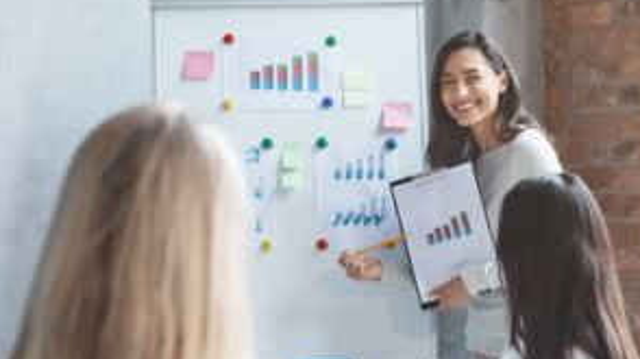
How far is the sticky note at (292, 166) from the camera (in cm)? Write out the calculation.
Endpoints: (292, 142), (289, 189)
Real size: about 12.6 cm
Apparent size = sqrt((292 - 289)^2 + (189 - 142)^2) = 47 px
Focal length: about 1310 px
Depth = focal length * real size / apparent size = 1310 * 12.6 / 47 = 351.2 cm
